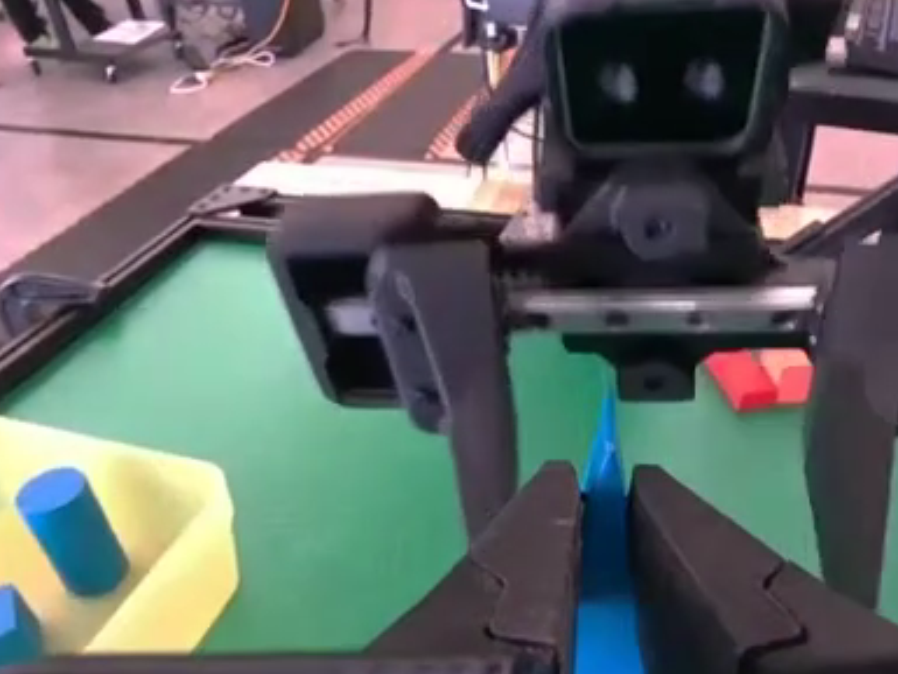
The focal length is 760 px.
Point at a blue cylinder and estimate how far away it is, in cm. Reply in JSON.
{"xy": [57, 504], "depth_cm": 34.2}
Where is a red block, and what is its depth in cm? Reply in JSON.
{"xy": [742, 378], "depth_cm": 48.1}
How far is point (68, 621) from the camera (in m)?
0.36
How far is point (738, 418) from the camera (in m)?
0.47
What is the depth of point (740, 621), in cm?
6.4
